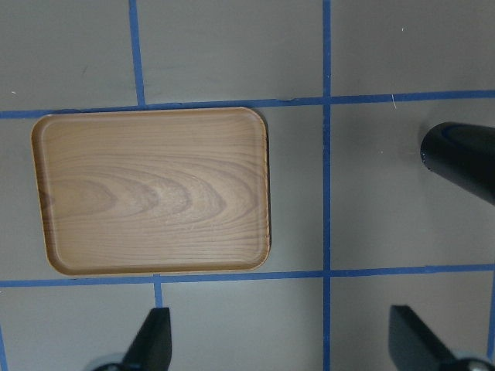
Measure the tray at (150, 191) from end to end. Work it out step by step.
Physical size ≈ 31.3 cm
Edge pixels: (38, 194), (267, 188)
Size in pixels = √((267 − 38)² + (194 − 188)²) = 229 px
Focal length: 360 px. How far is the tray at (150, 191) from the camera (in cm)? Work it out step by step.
Distance from the camera = focal length × physical size ÷ size in pixels = 360 × 31.3 ÷ 229 = 49.2 cm
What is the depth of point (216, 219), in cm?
49.6
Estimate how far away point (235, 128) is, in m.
0.474
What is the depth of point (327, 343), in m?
0.529
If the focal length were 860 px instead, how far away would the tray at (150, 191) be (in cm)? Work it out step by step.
Distance from the camera = focal length × physical size ÷ size in pixels = 860 × 31.3 ÷ 229 = 117.5 cm
